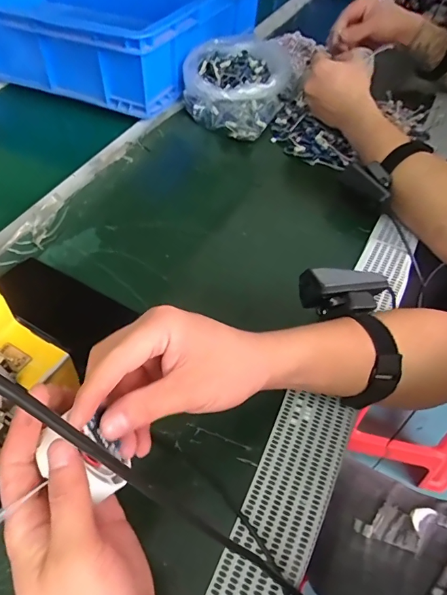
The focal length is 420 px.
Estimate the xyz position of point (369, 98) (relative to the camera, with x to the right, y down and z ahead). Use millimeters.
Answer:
(185, -255, 587)

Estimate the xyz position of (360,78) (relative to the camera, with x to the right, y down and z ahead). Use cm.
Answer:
(17.4, -28.0, 58.8)

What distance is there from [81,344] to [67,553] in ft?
0.92

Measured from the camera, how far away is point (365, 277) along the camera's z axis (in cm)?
36.7

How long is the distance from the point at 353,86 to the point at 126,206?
336 mm

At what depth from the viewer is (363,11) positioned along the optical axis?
697mm

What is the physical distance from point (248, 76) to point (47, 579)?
74.2 cm

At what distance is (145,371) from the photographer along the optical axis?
276mm

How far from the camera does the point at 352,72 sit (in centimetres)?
58.6

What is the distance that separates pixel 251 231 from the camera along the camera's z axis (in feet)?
1.78

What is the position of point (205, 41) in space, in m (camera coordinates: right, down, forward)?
(-0.034, -0.421, 0.735)

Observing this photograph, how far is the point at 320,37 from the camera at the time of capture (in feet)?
3.85

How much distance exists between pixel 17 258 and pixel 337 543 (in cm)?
49.8

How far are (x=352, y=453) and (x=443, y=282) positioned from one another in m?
0.52

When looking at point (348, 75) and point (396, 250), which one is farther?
point (348, 75)

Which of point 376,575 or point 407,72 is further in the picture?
point 407,72

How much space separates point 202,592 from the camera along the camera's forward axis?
0.27m

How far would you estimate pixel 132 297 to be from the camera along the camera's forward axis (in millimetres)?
442

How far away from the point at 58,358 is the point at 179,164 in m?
0.38

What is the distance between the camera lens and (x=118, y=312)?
43.2 cm

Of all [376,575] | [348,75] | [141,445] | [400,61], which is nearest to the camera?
[141,445]

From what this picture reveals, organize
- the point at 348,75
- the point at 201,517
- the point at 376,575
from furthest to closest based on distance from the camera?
the point at 348,75 > the point at 376,575 > the point at 201,517

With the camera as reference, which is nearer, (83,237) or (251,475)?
(251,475)
